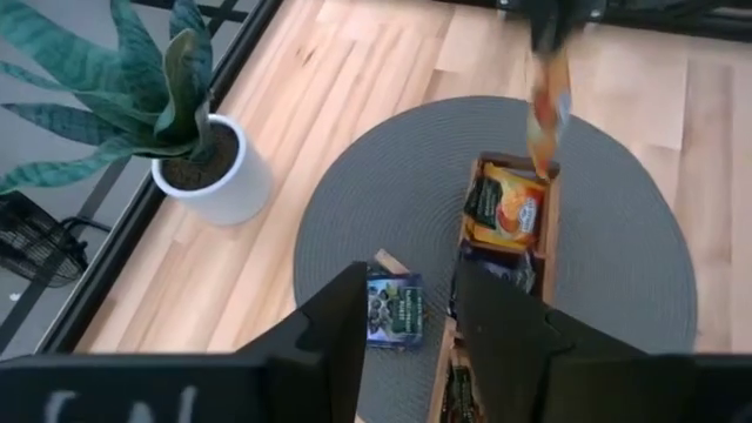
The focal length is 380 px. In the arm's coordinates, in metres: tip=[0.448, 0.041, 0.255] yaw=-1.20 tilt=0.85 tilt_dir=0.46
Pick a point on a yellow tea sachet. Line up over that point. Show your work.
Yellow tea sachet: pixel (546, 115)
Where the gripper would land: (421, 374)
Gap right in the image ≈ 0.059 m
Gap up in the image ≈ 0.076 m
Image right, in the arm's axes = (cos(yaw), sin(yaw)) = (cos(-1.20), sin(-1.20)) = (0.362, -0.932)
Image up, in the arm's axes = (-sin(yaw), cos(yaw)) = (0.932, 0.362)
Move = gap right × image right + gap up × image up = 0.059 × (0.362, -0.932) + 0.076 × (0.932, 0.362) = (0.092, -0.027) m
New position = tip + move = (0.448, 0.041) + (0.092, -0.027) = (0.540, 0.014) m
Length of the move = √(0.092² + (-0.027)²) = 0.096 m
Already lined up (within 0.02 m)? 0.096 ≥ 0.02, so no
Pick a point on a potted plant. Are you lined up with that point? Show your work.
Potted plant: pixel (139, 87)
Where the gripper would land: (421, 374)
Gap right in the image ≈ -0.201 m
Gap up in the image ≈ 0.187 m
Image right, in the arm's axes = (cos(yaw), sin(yaw)) = (cos(-1.20), sin(-1.20)) = (0.362, -0.932)
Image up, in the arm's axes = (-sin(yaw), cos(yaw)) = (0.932, 0.362)
Move = gap right × image right + gap up × image up = -0.201 × (0.362, -0.932) + 0.187 × (0.932, 0.362) = (0.102, 0.255) m
New position = tip + move = (0.448, 0.041) + (0.102, 0.255) = (0.550, 0.296) m
Length of the move = √(0.102² + 0.255²) = 0.275 m
Lined up (within 0.02 m)? 0.275 ≥ 0.02, so no
